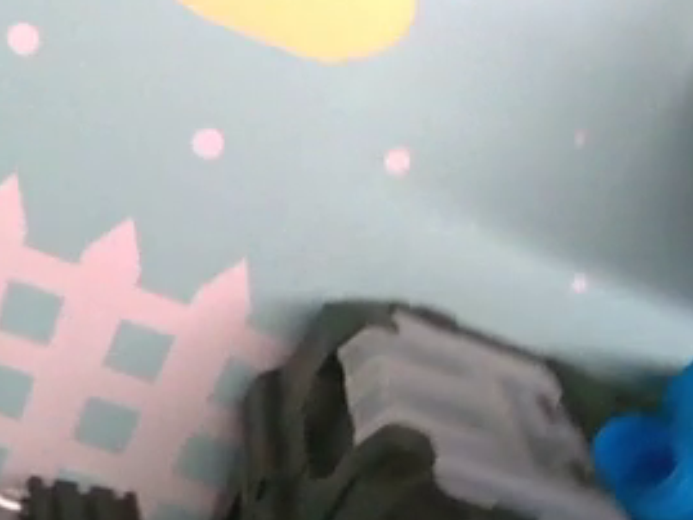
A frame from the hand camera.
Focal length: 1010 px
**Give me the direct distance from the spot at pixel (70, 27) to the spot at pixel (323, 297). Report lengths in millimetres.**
182

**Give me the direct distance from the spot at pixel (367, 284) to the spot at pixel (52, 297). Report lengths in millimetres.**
163

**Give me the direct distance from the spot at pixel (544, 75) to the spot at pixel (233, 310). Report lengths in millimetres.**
187

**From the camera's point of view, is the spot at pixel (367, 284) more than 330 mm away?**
Yes

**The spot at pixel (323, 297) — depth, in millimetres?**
525

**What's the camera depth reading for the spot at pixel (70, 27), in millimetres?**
459

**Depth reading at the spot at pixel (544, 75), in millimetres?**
493

